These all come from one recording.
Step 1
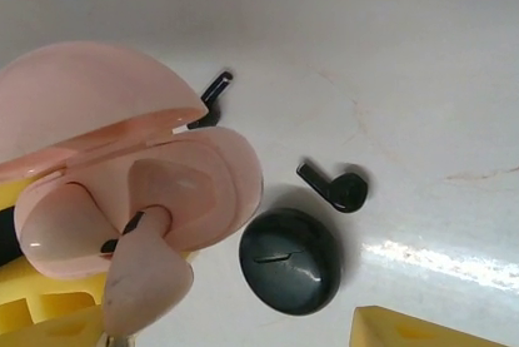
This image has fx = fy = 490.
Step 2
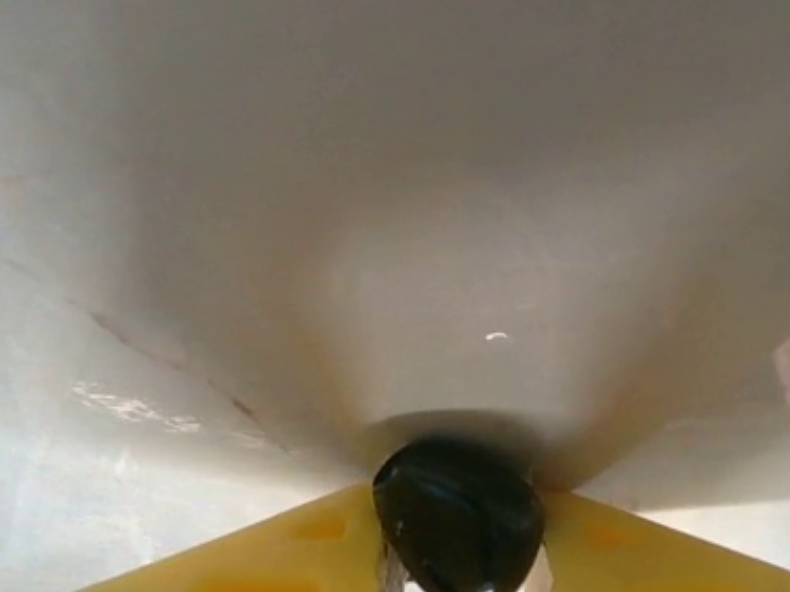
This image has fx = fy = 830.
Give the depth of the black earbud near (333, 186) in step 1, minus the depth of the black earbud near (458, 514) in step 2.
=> 13.0 centimetres
